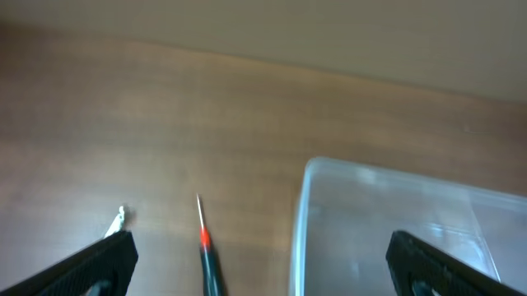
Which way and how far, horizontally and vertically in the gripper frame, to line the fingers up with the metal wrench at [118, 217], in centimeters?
Left by 18.8 centimeters and down by 15.9 centimeters.

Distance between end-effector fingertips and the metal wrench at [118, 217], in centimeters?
~31.6 centimeters.

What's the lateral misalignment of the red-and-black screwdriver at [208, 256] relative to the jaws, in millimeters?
Left by 68 millimeters.

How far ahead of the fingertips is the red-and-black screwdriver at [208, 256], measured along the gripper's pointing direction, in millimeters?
~163 millimeters.

